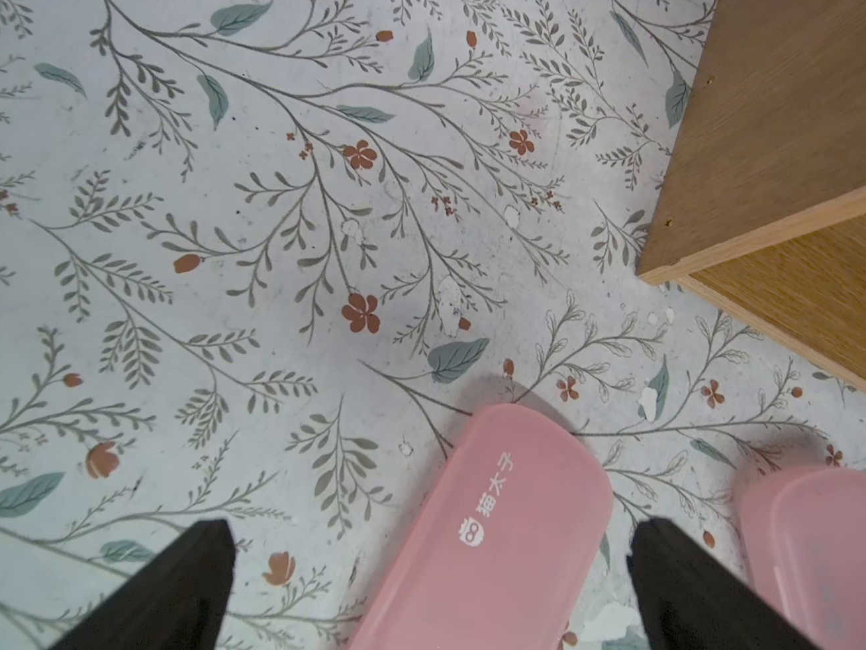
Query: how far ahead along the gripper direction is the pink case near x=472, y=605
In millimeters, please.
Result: 43 millimeters.
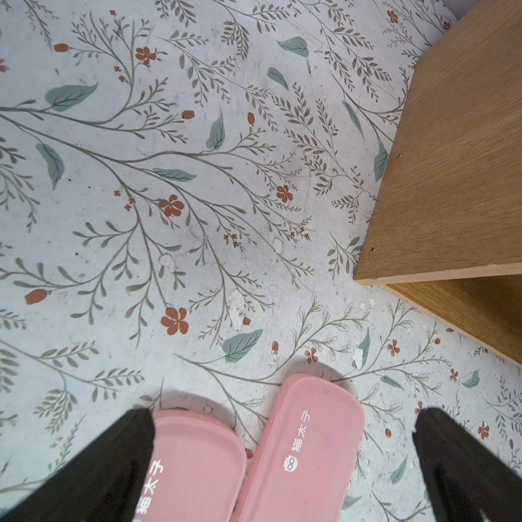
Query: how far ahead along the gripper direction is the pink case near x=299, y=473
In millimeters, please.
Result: 54 millimeters.
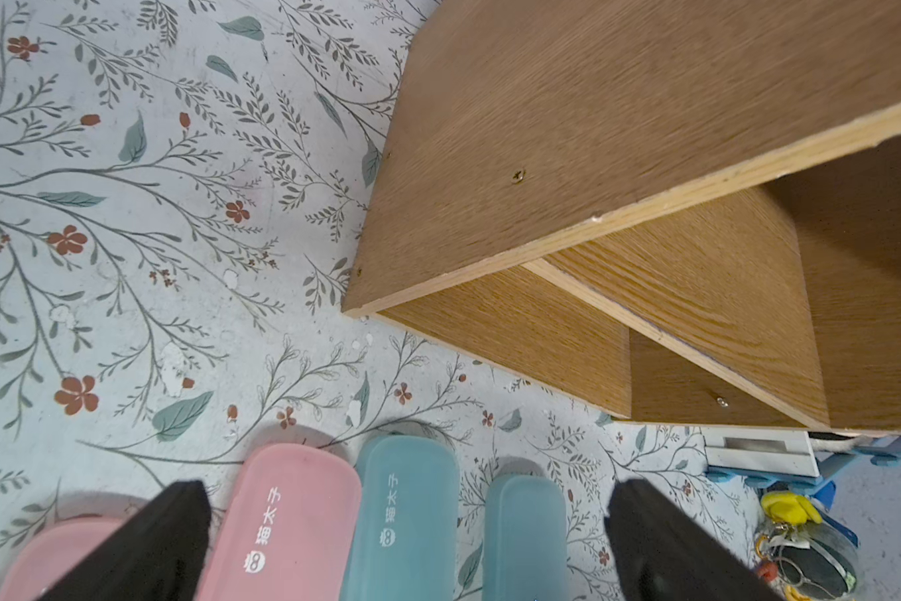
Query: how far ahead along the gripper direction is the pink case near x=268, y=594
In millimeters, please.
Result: 69 millimeters.
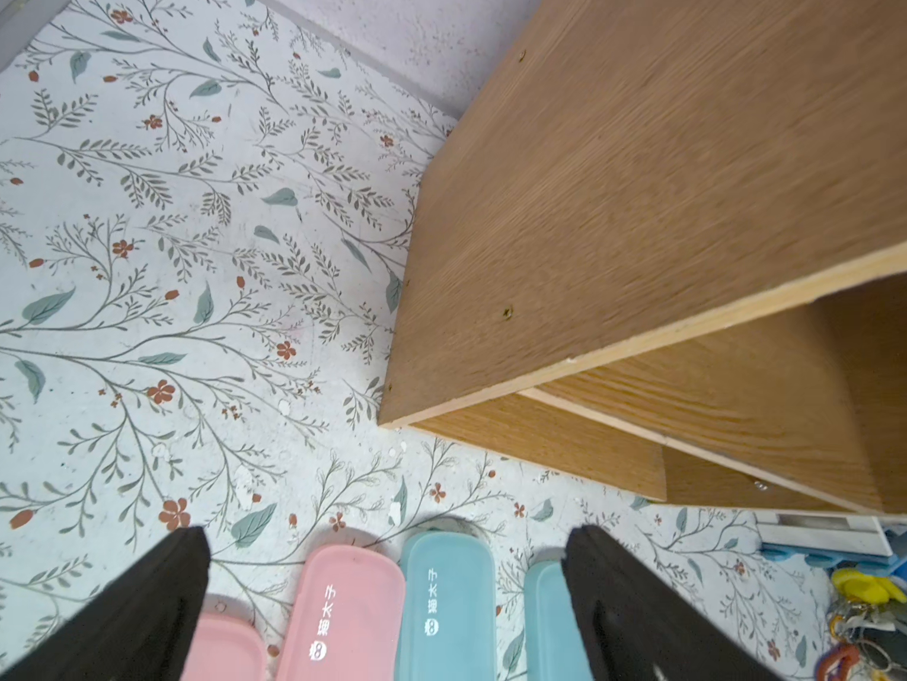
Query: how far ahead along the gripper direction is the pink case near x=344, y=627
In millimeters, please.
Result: 82 millimeters.
